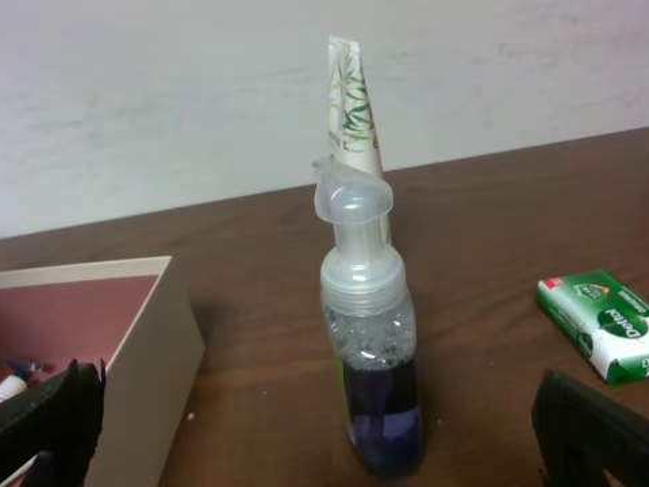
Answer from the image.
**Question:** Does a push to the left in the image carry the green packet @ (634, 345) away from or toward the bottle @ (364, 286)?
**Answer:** toward

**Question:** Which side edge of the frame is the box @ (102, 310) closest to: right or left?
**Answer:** left

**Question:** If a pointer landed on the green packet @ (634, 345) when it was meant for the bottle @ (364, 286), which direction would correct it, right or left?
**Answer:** left

